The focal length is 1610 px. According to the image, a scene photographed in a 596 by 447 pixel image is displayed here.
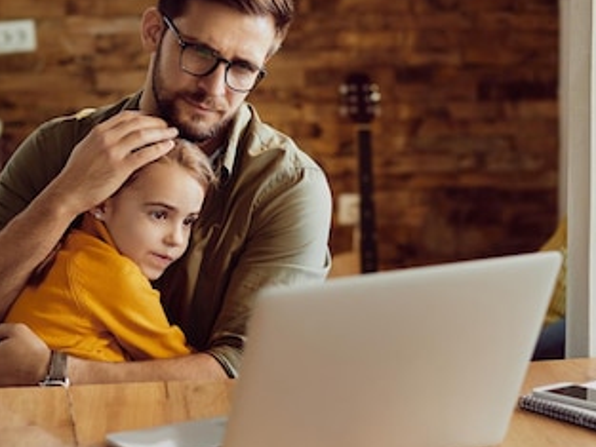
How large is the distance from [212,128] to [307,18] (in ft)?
9.43

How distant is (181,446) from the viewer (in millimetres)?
1818

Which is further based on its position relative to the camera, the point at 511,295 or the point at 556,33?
the point at 556,33

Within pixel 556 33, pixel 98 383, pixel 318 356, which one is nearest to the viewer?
pixel 318 356

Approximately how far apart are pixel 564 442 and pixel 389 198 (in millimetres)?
3615

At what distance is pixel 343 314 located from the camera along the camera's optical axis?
1.56m

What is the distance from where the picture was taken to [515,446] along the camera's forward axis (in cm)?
186

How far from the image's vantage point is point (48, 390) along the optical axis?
210cm

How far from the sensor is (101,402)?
2.04 meters

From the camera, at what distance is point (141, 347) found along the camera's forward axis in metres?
2.50

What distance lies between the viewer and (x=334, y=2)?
17.7 feet

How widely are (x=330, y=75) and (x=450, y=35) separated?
433 mm

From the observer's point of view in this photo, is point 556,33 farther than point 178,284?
Yes

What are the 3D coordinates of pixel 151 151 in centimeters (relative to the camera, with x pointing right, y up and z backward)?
(-23, 11, -248)

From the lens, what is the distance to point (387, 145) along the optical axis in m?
5.47

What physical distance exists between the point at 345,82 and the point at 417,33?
0.36m

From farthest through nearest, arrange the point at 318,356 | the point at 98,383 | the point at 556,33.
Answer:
1. the point at 556,33
2. the point at 98,383
3. the point at 318,356

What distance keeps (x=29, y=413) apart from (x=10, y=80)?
11.5 feet

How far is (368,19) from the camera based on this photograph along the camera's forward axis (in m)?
5.42

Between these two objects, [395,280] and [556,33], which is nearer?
[395,280]

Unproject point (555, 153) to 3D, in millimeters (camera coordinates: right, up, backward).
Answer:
(882, 242, -5540)

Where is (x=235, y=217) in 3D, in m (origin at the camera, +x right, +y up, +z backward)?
(-0.10, 0.01, -2.57)

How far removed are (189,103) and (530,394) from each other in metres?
0.79
